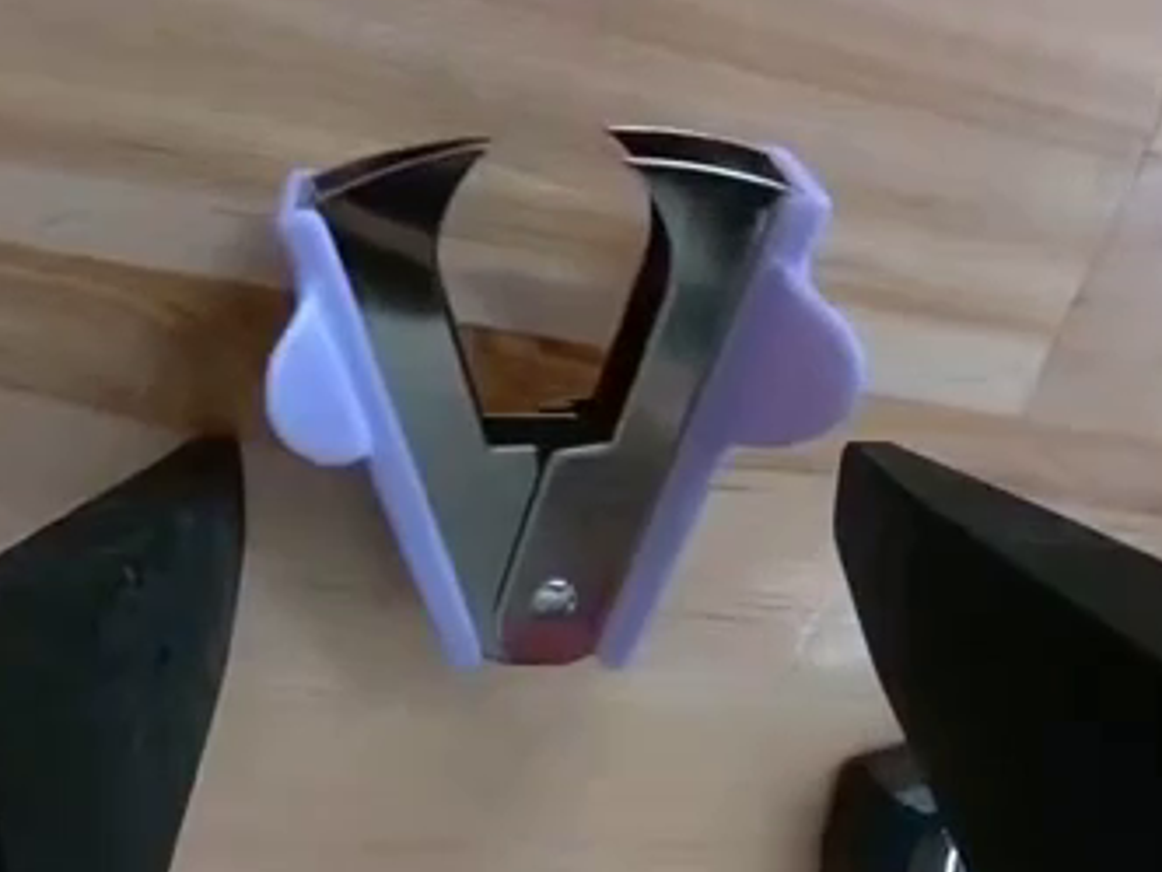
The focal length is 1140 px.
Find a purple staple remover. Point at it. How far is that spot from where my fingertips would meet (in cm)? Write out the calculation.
Where the fingertips would meet: pixel (540, 499), depth ≈ 11.0 cm
Purple staple remover: pixel (540, 502), depth ≈ 10.3 cm
Ahead = object depth − fingertip depth = 10.3 − 11.0 = -0.7 cm
Right of the fingertips ≈ -0.1 cm
Down from the fingertips ≈ -0.1 cm
Total distance = √(ahead² + right² + down²) = √((-0.7)² + (-0.1)² + (-0.1)²) = 0.7 cm
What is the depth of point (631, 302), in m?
0.10
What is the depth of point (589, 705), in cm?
14.0
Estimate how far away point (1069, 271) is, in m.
0.13
